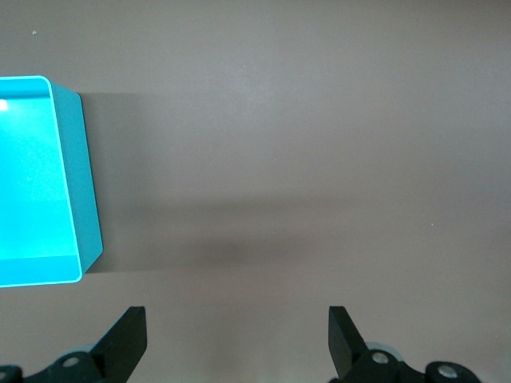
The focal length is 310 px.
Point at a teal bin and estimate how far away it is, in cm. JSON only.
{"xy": [50, 234], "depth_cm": 59.0}
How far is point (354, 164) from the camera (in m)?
0.594
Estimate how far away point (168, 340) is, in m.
0.651
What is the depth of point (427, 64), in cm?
56.2
